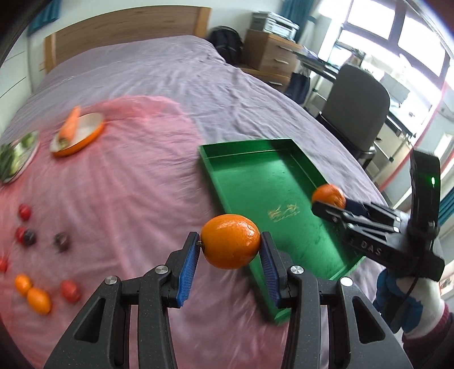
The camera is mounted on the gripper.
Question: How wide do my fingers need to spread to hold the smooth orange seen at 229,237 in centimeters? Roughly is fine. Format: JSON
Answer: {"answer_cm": 4}

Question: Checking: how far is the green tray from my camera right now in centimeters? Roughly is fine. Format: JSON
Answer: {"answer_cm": 32}

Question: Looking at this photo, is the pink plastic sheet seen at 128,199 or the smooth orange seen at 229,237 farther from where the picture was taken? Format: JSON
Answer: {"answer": "pink plastic sheet"}

